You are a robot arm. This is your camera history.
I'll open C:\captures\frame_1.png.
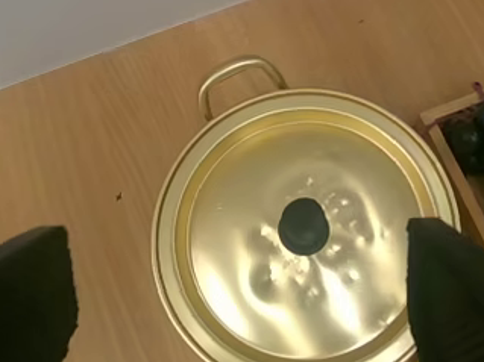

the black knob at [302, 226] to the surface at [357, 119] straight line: 7.7cm
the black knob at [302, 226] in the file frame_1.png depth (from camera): 31.4cm
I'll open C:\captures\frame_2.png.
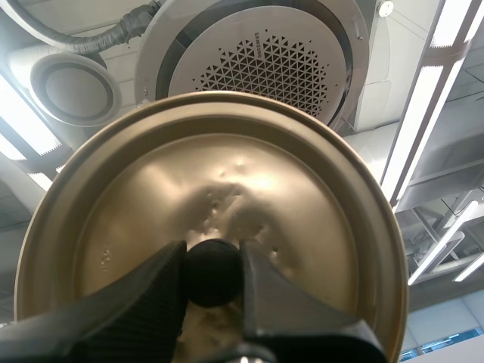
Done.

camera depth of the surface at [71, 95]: 118.5cm
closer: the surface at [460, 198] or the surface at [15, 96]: The surface at [15, 96]
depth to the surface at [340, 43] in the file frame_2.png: 115.8cm
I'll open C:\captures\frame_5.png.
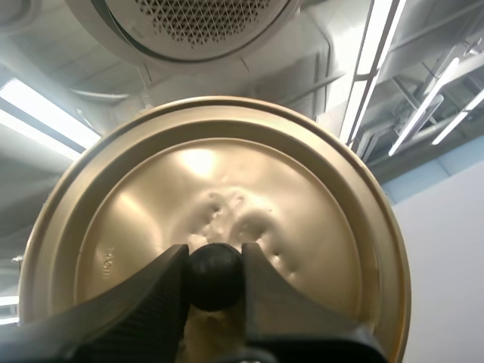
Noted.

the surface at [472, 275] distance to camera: 52.4cm
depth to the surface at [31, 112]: 132.9cm
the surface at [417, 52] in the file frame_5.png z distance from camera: 244.9cm
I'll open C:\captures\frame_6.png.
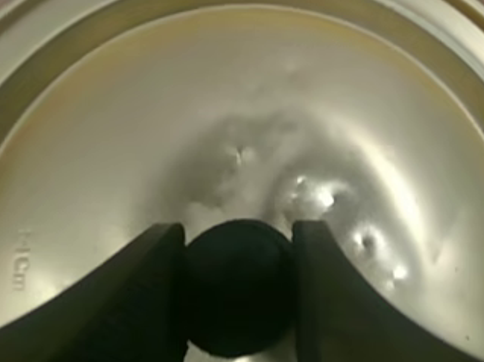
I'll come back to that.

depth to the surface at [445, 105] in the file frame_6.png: 14.9cm
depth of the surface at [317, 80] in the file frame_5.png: 226.1cm
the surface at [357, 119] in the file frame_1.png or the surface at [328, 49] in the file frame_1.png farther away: The surface at [328, 49] in the file frame_1.png
